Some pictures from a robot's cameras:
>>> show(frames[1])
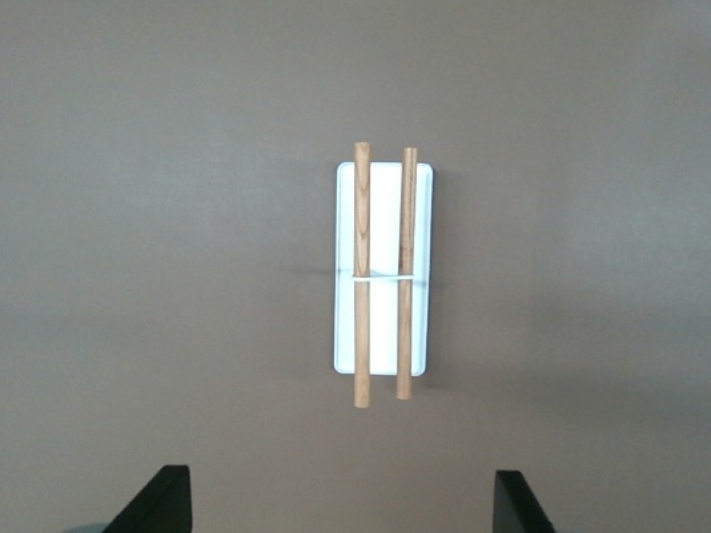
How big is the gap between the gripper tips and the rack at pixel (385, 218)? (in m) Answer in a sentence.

The straight-line distance between the gripper tips and the rack at pixel (385, 218) is 0.450 m.

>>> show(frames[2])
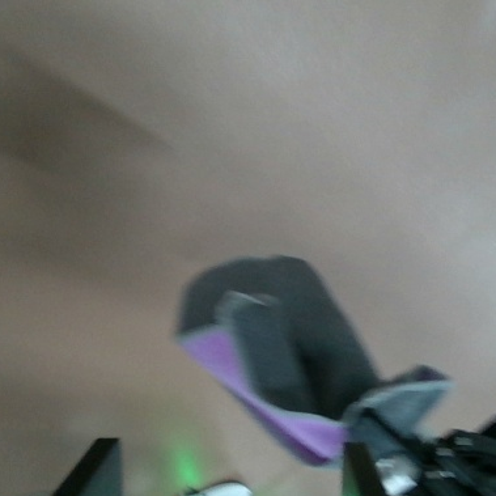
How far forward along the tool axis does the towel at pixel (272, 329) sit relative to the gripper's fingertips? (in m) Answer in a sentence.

Only counting the approach direction, the towel at pixel (272, 329) is forward of the fingertip plane by 0.149 m.

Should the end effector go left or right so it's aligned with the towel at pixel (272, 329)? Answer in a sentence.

The side of the gripper that the towel at pixel (272, 329) is on is the right.

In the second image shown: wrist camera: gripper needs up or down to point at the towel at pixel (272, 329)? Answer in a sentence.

In the wrist camera image, pointing straight at the towel at pixel (272, 329) requires the gripper to move up.

